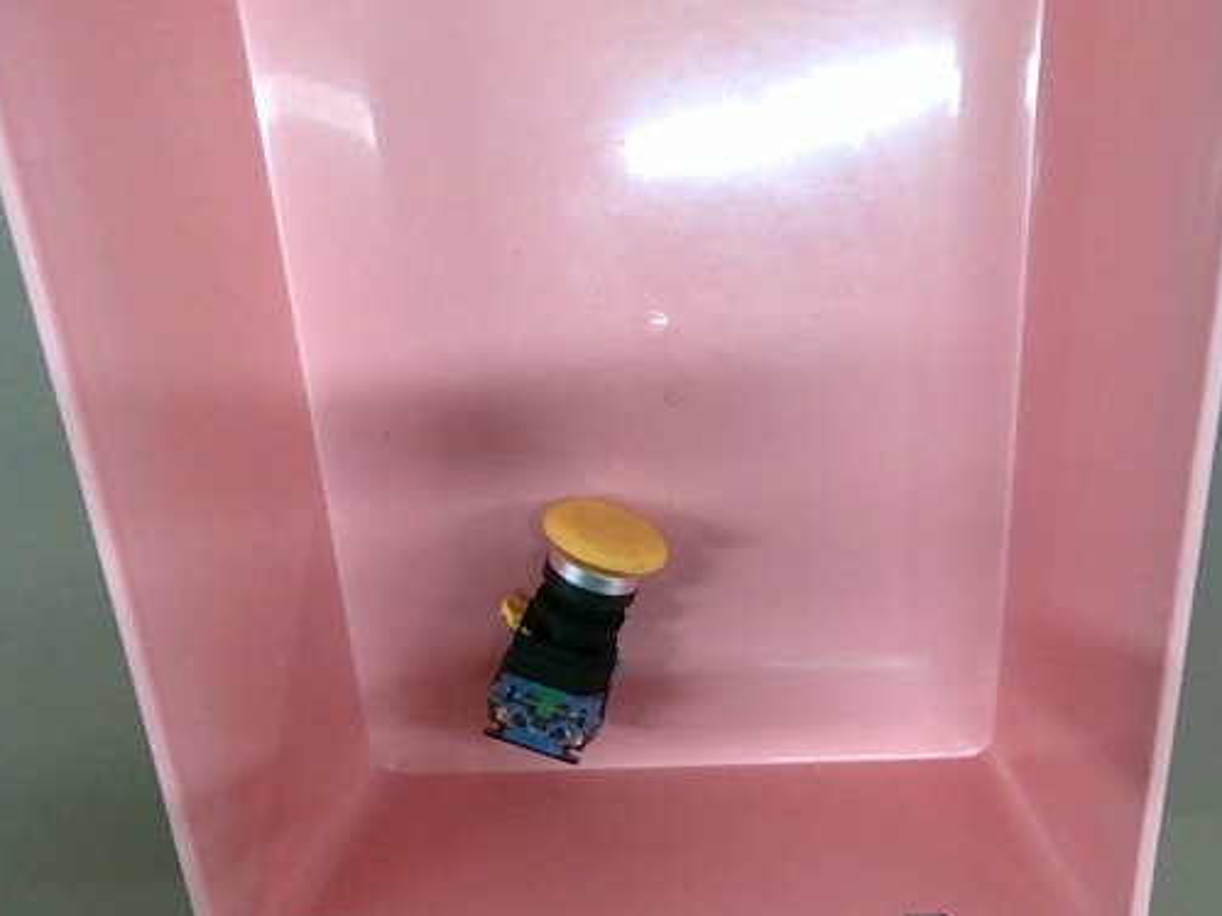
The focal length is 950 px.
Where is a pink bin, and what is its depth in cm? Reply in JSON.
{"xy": [848, 287], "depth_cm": 27.8}
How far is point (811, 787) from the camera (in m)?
0.326
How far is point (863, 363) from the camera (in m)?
0.286
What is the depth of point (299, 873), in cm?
29.3
